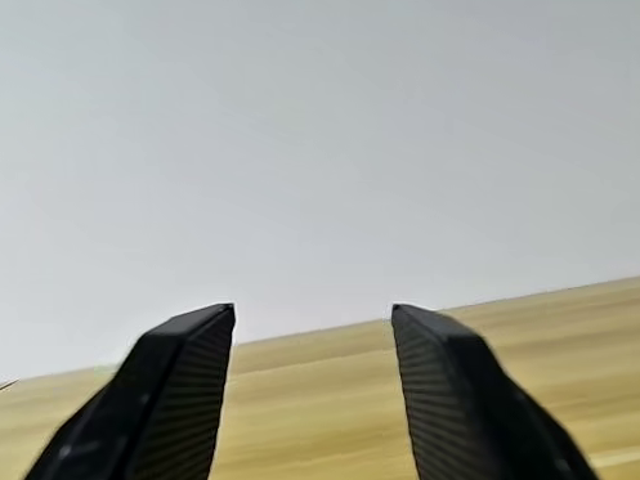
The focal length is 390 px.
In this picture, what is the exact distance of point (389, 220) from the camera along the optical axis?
598 millimetres

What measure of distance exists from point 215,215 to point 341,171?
201 mm

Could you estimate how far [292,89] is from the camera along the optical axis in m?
0.57

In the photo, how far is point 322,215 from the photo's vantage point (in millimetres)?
593

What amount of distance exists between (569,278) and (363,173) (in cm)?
36.0

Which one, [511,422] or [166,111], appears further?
[166,111]

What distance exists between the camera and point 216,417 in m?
0.09

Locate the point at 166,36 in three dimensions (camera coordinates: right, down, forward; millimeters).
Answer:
(-210, -277, 550)

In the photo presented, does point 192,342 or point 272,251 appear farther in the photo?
point 272,251

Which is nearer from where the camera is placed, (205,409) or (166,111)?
(205,409)

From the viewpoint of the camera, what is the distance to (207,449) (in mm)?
80

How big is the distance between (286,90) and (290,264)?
0.823 feet

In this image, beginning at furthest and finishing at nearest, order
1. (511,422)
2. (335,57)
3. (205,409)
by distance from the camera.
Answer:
(335,57)
(205,409)
(511,422)

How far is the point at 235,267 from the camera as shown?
1.968ft

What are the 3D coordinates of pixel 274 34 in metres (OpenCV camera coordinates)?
(-0.062, -0.281, 0.557)

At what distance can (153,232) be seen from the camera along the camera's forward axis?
590 mm

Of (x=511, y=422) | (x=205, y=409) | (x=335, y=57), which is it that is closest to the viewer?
(x=511, y=422)

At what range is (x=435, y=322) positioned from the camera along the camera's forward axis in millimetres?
80

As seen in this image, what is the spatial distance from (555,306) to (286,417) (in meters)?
0.43

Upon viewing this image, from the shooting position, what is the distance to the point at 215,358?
0.276 ft

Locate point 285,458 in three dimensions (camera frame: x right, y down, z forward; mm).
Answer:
(-31, 195, 332)

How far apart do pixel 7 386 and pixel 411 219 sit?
27.86 inches

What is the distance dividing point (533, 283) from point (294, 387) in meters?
0.41
